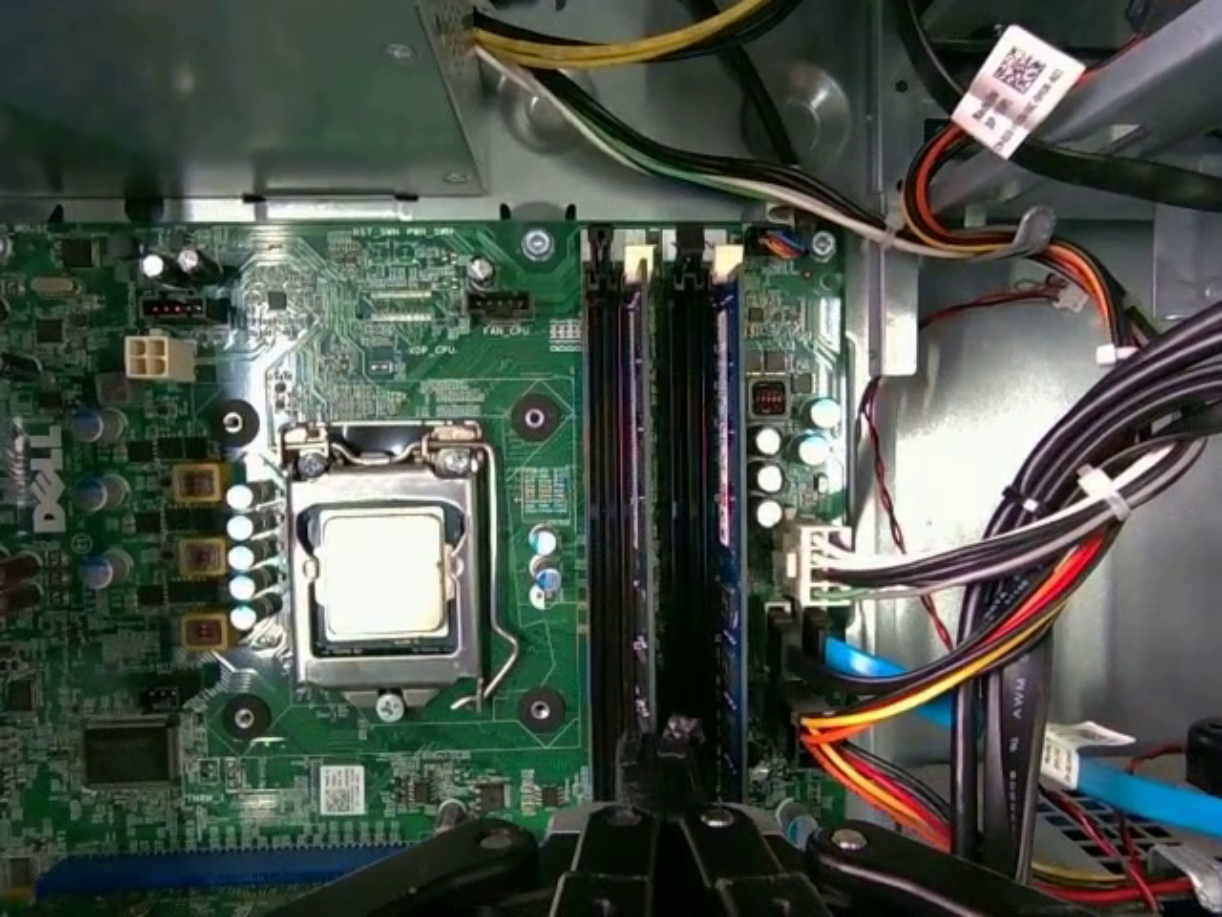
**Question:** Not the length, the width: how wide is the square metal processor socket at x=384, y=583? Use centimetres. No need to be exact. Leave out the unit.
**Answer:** 3

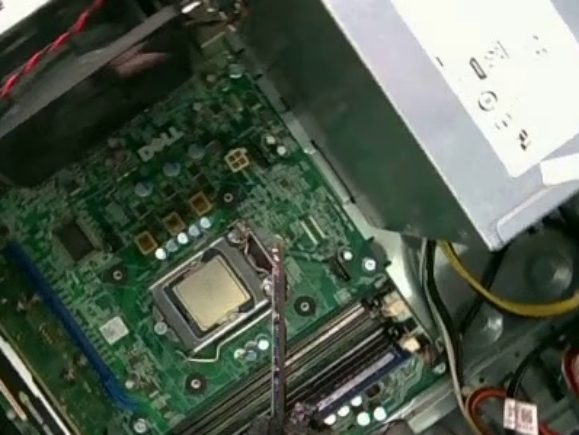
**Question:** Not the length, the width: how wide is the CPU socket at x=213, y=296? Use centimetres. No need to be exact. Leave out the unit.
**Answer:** 6

